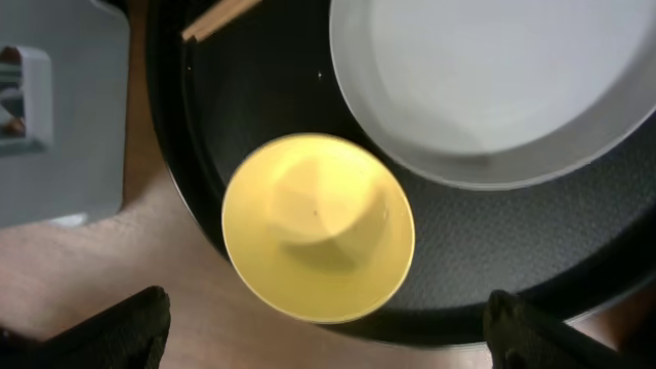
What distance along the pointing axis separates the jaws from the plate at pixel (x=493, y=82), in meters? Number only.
0.144
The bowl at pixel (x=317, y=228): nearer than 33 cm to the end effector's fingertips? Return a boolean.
true
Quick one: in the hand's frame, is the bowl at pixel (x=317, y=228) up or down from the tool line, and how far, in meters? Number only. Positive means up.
-0.064
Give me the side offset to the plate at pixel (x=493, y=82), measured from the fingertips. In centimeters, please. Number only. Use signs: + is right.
+10.5
